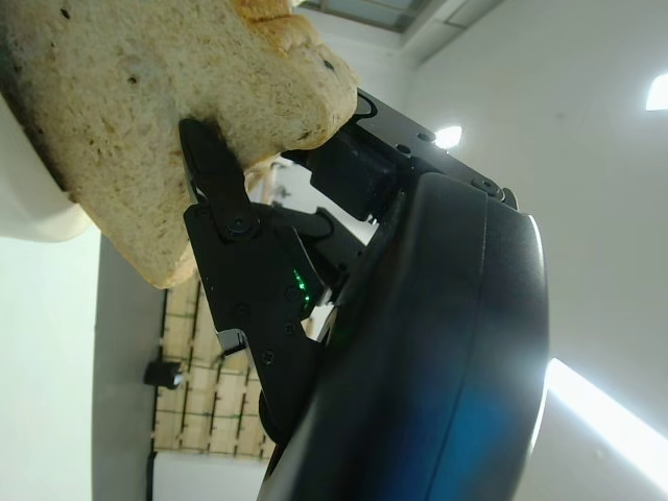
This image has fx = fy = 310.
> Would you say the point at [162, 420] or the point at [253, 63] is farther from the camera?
the point at [162, 420]
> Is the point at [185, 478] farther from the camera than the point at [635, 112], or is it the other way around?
the point at [185, 478]
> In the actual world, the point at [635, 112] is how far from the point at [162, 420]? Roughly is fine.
3.6 m
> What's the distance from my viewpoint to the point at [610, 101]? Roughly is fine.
1.8 m
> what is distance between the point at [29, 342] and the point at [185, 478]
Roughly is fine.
2.8 m
